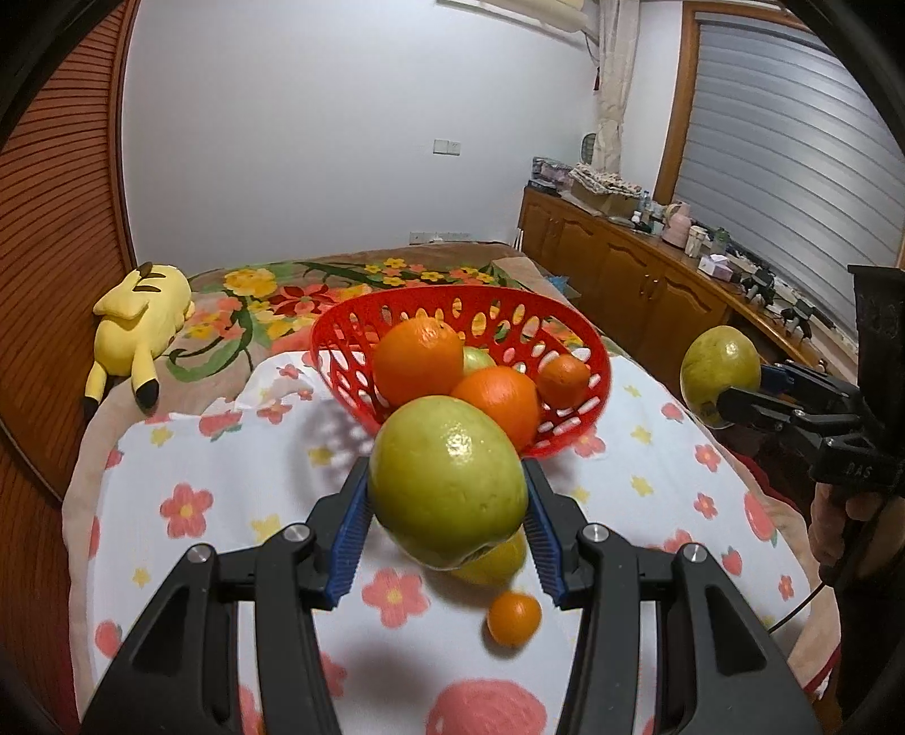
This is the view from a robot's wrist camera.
farther from viewpoint the flowered cloth at (410, 662) vs the green fruit at (447, 488): the flowered cloth
grip width for the green fruit at (447, 488): 4.3 centimetres
depth to the wooden sideboard at (649, 297): 135.8 centimetres
